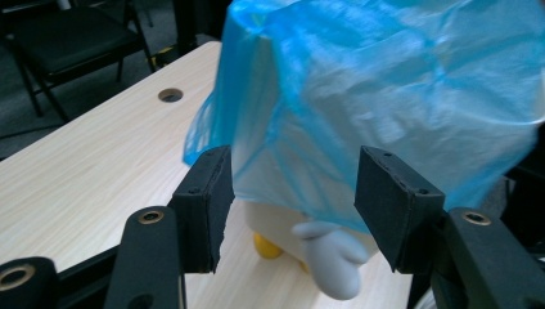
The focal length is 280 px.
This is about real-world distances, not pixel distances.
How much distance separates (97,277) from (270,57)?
0.124 meters

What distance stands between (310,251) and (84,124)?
50.1 cm

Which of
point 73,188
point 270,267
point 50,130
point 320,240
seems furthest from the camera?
point 50,130

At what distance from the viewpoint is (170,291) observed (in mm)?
48

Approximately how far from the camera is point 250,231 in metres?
0.390

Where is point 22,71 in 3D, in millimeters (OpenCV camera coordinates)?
(-933, -311, 1034)

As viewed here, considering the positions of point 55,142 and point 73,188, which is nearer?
point 73,188

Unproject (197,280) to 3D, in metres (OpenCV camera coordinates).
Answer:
(-0.092, 0.153, 0.340)

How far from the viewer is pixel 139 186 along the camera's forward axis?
16.50 inches

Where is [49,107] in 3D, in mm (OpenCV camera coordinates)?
(-1109, -235, 1376)

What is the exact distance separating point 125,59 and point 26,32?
68.6cm

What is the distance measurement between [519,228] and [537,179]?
116 mm

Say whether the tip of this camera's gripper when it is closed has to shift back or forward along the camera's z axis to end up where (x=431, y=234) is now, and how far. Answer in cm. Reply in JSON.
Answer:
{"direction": "back", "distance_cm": 3.8}

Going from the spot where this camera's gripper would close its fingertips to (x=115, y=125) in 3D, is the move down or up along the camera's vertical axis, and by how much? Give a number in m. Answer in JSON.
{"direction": "up", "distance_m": 0.060}

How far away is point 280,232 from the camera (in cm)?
27.9

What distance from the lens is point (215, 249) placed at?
0.265 feet

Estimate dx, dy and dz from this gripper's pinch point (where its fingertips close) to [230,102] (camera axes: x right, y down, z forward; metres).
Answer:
(-0.037, -0.042, 0.069)

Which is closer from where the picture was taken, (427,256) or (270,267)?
(427,256)

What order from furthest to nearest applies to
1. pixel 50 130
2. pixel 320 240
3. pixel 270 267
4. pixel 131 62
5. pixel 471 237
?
pixel 131 62 > pixel 50 130 > pixel 270 267 > pixel 320 240 > pixel 471 237

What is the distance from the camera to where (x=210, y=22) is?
1688 mm

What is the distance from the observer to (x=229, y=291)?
13.18 inches

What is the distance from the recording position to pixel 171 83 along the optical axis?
59.9cm

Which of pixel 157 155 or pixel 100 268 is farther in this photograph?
pixel 157 155

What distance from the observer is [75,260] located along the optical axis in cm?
33.9

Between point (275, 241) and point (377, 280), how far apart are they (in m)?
0.164

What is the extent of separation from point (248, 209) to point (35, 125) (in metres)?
1.484

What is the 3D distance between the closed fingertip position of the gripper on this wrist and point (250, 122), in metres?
0.076
